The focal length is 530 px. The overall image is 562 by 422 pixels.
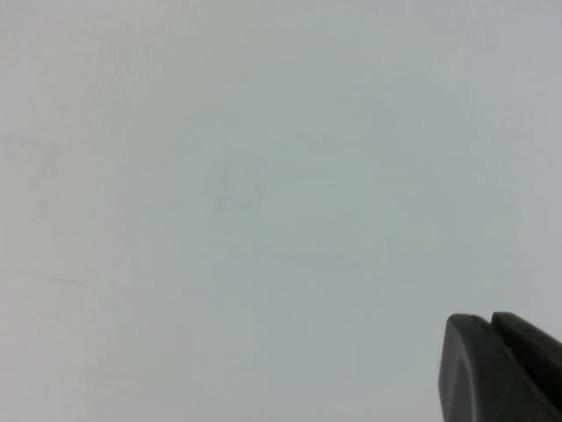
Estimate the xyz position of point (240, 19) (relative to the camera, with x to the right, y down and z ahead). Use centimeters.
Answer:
(-2.2, -11.3, 30.5)

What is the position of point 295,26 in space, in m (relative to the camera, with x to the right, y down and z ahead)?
(0.010, -0.109, 0.303)

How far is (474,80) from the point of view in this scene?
0.983ft

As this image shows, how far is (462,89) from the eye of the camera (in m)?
0.300

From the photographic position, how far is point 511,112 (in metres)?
0.299

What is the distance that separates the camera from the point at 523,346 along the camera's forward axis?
3.67 inches

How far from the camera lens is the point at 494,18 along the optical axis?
30.1cm

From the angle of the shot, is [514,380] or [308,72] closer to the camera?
[514,380]

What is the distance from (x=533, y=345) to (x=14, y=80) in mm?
304

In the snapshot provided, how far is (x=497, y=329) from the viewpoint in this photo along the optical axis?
10.1cm

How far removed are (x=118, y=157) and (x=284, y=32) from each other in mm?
118

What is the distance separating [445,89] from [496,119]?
33 mm

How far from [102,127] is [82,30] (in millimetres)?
56

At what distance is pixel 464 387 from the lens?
96mm

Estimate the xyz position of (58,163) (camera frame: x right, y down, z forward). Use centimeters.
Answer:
(-12.5, -3.1, 30.3)

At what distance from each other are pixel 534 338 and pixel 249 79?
238 millimetres

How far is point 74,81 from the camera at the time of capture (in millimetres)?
304

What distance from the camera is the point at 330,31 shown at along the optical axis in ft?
0.994

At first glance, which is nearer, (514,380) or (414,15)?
(514,380)

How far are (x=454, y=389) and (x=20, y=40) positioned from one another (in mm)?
302

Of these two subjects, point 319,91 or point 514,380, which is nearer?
point 514,380
